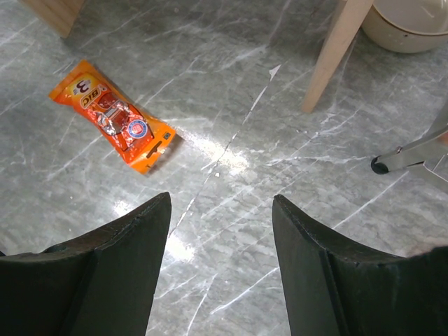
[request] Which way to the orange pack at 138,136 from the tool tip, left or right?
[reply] left
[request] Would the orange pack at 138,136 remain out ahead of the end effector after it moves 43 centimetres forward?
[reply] No.
